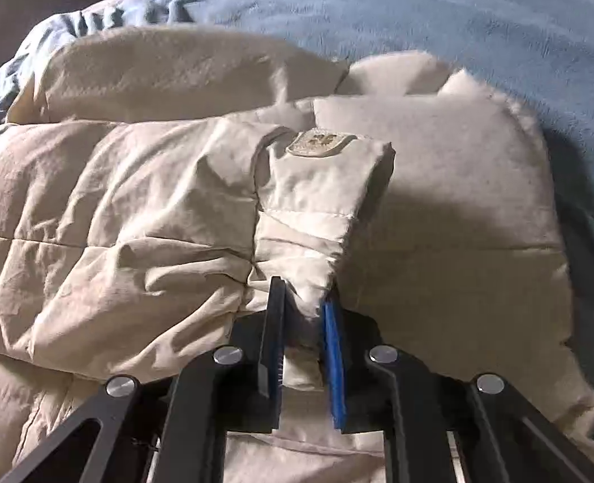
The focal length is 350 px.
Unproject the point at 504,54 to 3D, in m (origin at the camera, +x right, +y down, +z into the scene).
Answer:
(0.199, -0.173, 0.254)

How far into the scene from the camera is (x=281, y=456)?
0.140m

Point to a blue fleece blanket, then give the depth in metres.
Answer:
(560, 60), 0.222 metres

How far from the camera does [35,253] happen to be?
6.49 inches

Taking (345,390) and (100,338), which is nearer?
(345,390)

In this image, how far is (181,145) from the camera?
16.7cm

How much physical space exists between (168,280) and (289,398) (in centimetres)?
7.3

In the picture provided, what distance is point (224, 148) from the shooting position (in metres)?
0.151

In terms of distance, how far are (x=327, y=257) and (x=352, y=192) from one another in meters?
0.024

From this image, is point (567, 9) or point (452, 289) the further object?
point (567, 9)

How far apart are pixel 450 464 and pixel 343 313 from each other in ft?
0.185

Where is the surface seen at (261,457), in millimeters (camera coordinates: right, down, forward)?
(-17, 101, 140)

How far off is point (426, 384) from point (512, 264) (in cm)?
11.8

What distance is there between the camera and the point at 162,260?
14.3cm

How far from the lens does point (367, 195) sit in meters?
0.118

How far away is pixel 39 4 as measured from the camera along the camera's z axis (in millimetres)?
1095

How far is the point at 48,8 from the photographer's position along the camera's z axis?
1161mm
